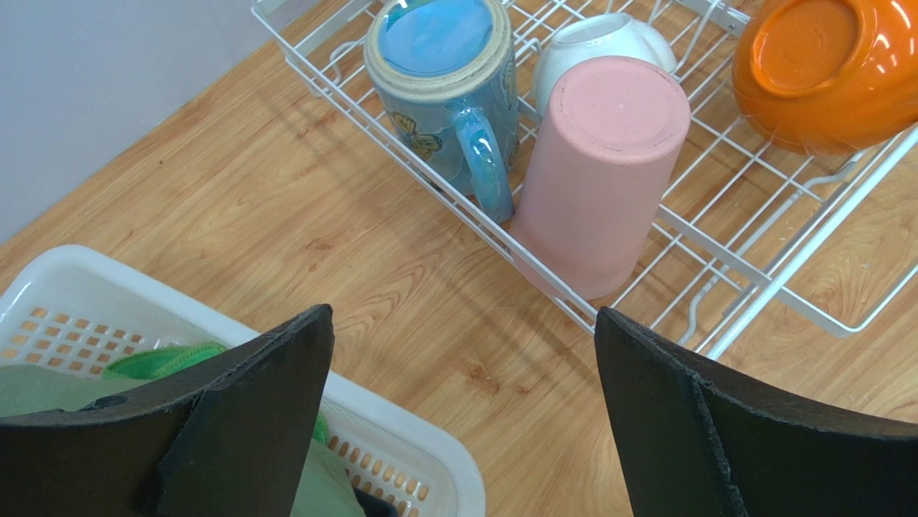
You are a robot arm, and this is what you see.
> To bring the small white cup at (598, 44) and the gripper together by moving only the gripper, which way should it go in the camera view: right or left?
right
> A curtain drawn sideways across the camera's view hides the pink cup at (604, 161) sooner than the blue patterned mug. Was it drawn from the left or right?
right
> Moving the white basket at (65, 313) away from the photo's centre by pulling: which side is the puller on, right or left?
left
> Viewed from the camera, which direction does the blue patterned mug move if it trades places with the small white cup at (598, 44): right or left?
right
